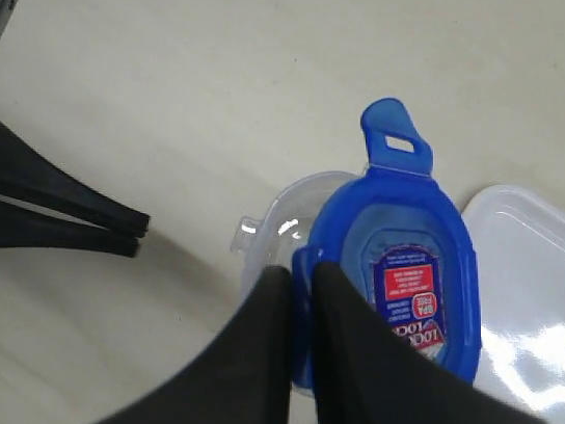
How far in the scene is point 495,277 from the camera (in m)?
0.366

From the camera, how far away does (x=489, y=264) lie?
0.366m

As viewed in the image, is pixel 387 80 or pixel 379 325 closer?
pixel 379 325

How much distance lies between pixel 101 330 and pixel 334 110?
0.224 m

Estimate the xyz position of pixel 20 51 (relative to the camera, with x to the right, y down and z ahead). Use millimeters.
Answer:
(-188, -115, 365)

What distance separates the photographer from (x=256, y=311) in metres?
0.092

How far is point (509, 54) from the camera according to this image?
1.244 feet

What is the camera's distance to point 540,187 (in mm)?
373

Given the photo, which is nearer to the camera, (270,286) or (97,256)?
(270,286)

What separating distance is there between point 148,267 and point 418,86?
23.4cm

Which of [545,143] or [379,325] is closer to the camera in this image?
[379,325]

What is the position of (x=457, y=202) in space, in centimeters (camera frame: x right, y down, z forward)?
(12.6, -0.7, 36.9)

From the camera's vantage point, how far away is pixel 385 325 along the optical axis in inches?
3.45

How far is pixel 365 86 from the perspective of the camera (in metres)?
0.373

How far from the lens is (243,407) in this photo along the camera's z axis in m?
0.061

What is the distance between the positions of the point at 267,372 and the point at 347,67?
332 millimetres

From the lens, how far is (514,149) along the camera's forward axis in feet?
1.227

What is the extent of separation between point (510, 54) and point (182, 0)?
0.811 ft

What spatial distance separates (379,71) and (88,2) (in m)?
0.219

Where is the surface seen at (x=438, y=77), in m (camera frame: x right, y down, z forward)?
(0.116, -0.100, 0.376)

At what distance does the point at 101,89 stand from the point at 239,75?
0.327 ft
